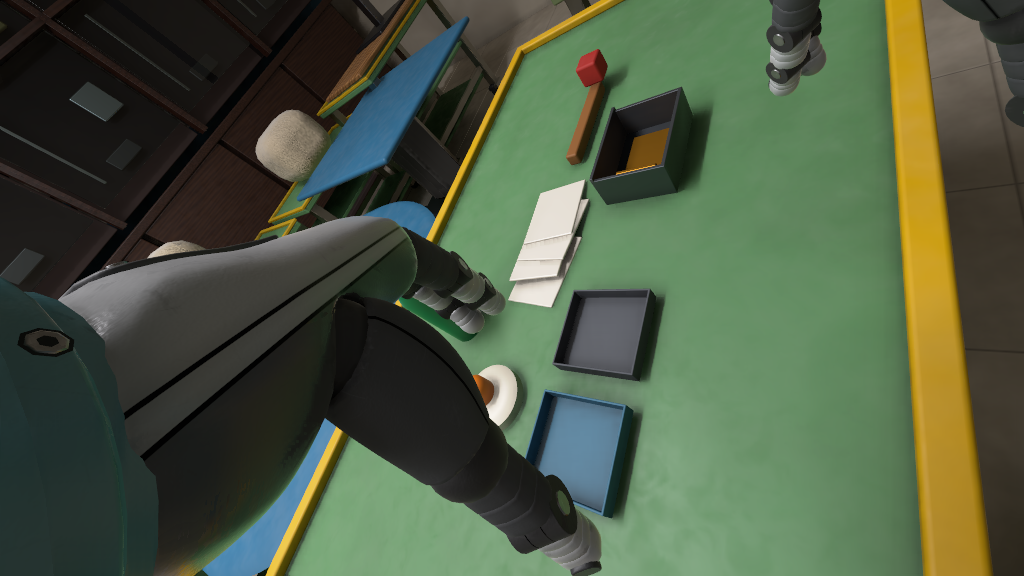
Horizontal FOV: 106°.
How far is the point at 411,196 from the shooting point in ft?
10.742

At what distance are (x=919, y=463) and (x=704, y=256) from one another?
23.9cm

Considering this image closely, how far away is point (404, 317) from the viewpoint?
0.088 meters

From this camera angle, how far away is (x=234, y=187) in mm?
3179

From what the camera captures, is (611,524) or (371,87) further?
(371,87)

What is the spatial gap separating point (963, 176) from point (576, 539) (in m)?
1.547

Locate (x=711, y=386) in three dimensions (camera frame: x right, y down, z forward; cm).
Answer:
(18.5, 9.1, 36.3)

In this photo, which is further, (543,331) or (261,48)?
(261,48)

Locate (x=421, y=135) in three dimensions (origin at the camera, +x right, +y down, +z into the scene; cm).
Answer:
(-50.3, -84.7, 217.7)

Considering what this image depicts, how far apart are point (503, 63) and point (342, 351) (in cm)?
399.5

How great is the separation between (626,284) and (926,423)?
0.273 metres

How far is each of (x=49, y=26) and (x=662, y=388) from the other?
4.046m

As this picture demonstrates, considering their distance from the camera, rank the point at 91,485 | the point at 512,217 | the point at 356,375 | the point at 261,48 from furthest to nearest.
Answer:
1. the point at 261,48
2. the point at 512,217
3. the point at 356,375
4. the point at 91,485

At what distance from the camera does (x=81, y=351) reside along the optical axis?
46 mm

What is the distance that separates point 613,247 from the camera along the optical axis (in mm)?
519

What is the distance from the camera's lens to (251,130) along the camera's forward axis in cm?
327.5

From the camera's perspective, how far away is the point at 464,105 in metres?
3.007

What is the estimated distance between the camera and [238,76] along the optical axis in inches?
129.21

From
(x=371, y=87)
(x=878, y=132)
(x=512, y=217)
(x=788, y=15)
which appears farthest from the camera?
(x=371, y=87)

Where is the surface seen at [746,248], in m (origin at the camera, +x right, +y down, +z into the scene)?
(0.244, -0.041, 0.408)

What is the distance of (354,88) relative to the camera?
242.1 centimetres

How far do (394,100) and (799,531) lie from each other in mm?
2167

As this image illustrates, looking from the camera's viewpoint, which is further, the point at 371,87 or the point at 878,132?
the point at 371,87
